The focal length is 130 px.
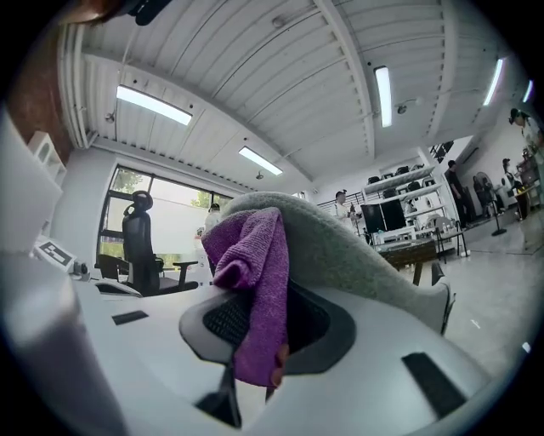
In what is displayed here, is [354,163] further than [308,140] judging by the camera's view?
Yes

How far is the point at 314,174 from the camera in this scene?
3.997 m

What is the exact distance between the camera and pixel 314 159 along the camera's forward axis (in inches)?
128.30

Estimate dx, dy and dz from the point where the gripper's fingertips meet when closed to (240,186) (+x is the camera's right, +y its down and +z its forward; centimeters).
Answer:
(-102.3, -107.7, 413.7)

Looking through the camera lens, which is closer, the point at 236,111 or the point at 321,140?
the point at 236,111

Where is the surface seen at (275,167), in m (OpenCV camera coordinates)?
(0.107, -1.139, 2.883)

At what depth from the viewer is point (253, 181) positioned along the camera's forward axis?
4155mm

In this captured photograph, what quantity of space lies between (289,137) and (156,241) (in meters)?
3.892

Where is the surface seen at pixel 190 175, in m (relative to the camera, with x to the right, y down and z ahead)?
(-2.151, -1.078, 3.029)

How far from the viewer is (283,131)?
2.332 m

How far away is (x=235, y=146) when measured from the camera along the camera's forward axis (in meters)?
2.577

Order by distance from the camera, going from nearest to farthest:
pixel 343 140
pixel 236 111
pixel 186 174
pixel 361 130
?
pixel 236 111 → pixel 361 130 → pixel 343 140 → pixel 186 174

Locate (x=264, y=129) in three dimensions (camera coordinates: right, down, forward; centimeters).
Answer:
(-12.7, -171.1, 223.9)

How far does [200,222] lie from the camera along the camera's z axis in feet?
11.293

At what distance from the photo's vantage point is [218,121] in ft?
6.309

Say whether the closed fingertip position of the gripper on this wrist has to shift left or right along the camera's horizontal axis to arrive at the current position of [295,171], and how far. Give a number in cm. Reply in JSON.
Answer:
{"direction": "right", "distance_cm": 69.0}

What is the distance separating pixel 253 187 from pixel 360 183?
17.238 feet

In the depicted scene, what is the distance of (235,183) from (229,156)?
1.281 meters

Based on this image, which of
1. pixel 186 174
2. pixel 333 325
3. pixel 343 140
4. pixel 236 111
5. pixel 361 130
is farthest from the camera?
pixel 186 174

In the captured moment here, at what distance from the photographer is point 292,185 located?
4.429m

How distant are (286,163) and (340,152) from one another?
5.005 ft

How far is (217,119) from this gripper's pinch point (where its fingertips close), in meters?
2.689

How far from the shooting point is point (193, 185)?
3328mm

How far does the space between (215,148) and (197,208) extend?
71.32 inches

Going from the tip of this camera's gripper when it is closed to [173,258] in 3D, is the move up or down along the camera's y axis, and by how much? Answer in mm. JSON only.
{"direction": "down", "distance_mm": 1006}

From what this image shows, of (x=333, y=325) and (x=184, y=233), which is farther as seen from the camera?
(x=184, y=233)

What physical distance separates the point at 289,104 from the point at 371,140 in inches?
81.91
